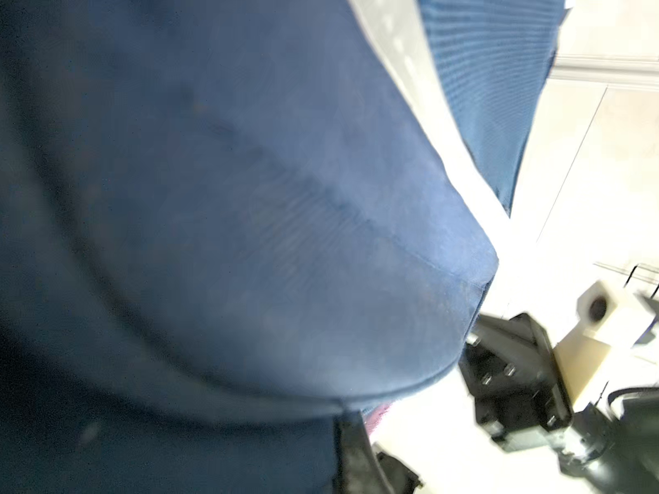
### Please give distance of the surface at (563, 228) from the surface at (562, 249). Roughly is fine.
0.04 meters

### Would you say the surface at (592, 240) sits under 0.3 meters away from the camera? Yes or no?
no

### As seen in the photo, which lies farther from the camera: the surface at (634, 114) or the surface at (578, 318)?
the surface at (634, 114)

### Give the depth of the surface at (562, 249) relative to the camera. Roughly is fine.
0.60 meters

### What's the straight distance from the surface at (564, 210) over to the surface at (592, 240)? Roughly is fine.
0.07 meters

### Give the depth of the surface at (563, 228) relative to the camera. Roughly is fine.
0.60 meters

